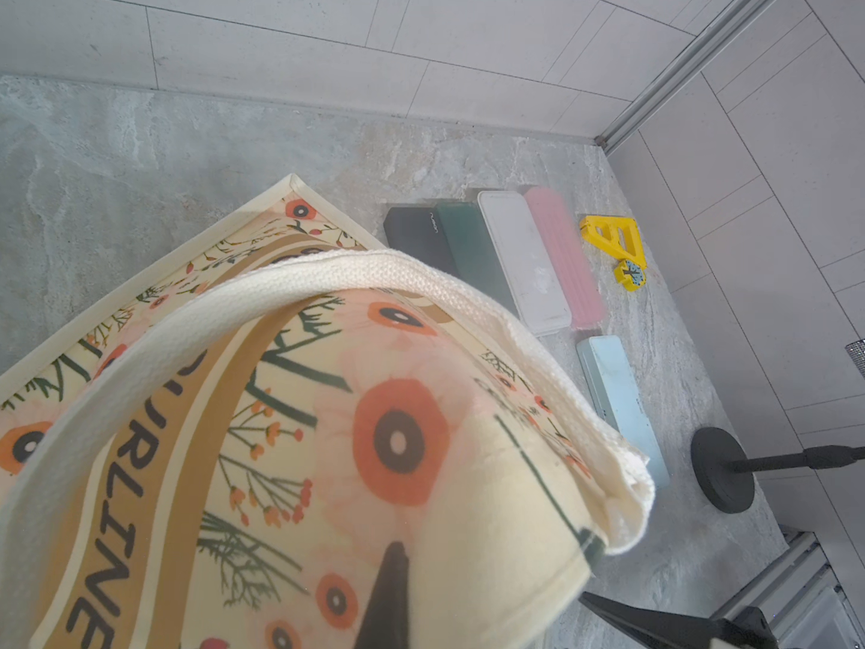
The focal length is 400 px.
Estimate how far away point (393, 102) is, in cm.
57.7
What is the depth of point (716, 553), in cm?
54.2
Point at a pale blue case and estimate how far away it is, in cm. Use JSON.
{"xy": [614, 394], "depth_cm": 55.6}
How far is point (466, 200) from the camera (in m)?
0.581
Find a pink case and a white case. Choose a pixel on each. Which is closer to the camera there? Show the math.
Pink case: at (546, 204), depth ≈ 62.1 cm
White case: at (514, 234), depth ≈ 56.1 cm
Compare the depths: 56.1 < 62.1
Answer: white case
